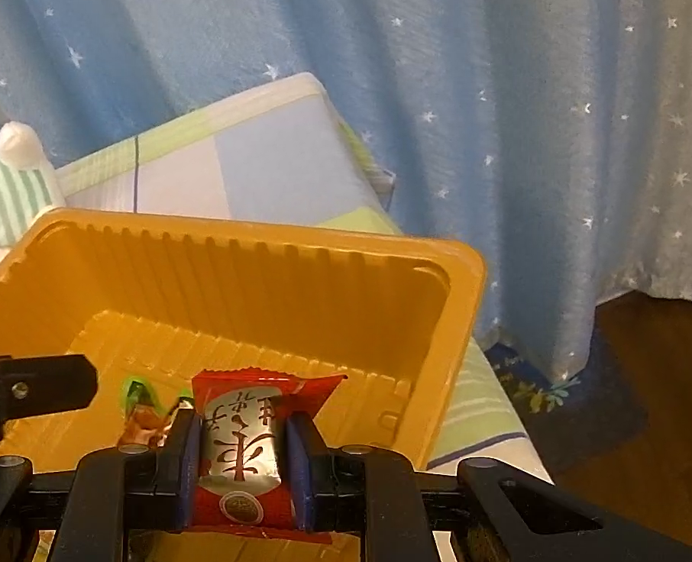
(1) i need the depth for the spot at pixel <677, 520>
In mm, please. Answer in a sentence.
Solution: The spot at pixel <677, 520> is at a depth of 834mm.
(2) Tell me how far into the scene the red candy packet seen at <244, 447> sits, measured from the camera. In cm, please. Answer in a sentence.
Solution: Along the camera's viewing axis, the red candy packet seen at <244, 447> is 13cm out.
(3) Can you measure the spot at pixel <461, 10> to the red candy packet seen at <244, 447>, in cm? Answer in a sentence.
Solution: Taking depth into account, the spot at pixel <461, 10> and the red candy packet seen at <244, 447> are 64cm apart.
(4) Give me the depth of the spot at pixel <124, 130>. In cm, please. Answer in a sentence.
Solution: The camera sees the spot at pixel <124, 130> at a depth of 63cm.
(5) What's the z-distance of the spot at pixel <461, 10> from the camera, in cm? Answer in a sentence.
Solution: In camera coordinates, the spot at pixel <461, 10> has a depth of 63cm.
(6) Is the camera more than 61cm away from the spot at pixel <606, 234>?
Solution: yes
